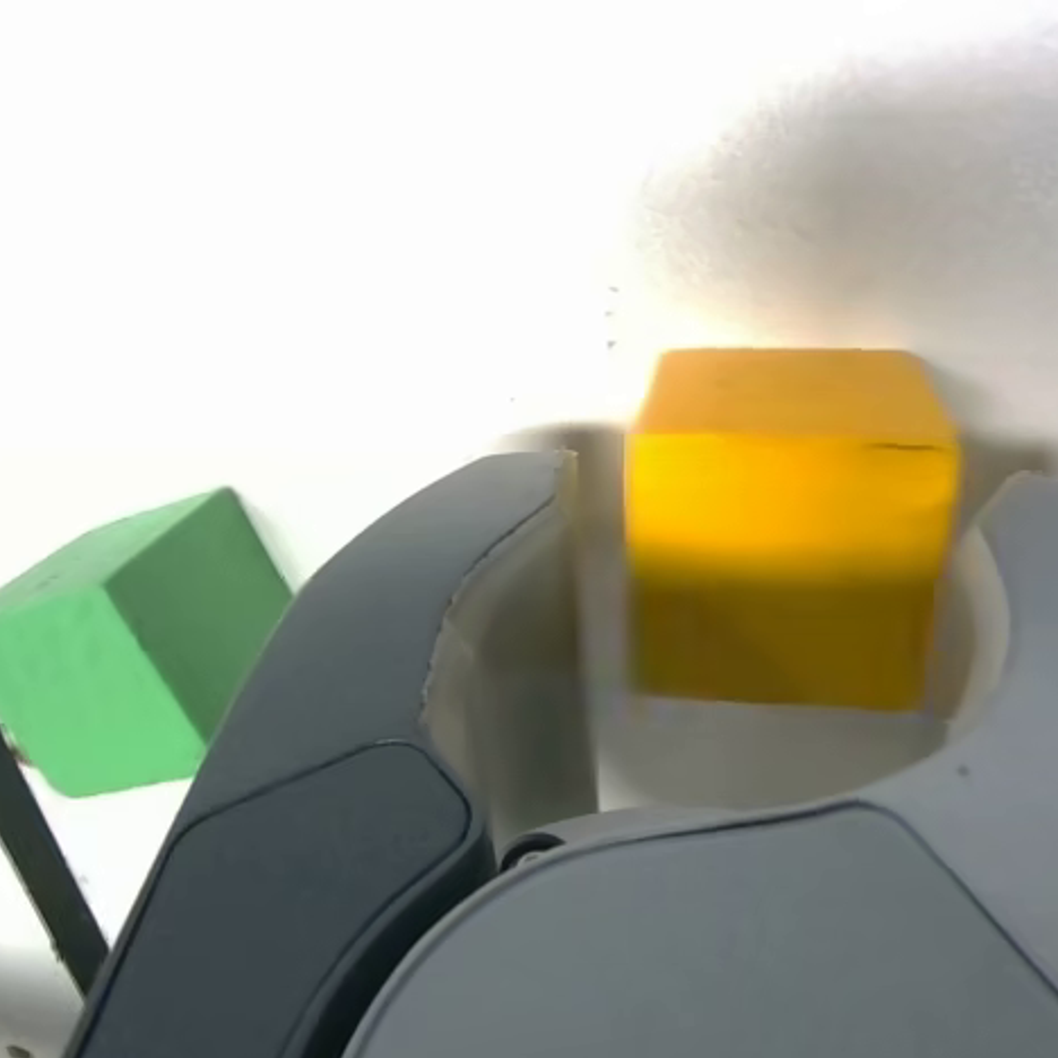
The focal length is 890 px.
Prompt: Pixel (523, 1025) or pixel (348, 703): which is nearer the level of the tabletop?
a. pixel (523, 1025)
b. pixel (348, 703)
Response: b.

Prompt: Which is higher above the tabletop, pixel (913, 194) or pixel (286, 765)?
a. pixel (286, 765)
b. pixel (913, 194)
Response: a.

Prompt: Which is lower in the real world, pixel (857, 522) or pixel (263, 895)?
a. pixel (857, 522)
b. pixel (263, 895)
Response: a.

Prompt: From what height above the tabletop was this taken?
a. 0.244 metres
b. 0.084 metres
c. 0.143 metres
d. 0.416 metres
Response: c.

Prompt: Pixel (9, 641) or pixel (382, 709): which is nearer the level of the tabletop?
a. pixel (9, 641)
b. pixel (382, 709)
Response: a.

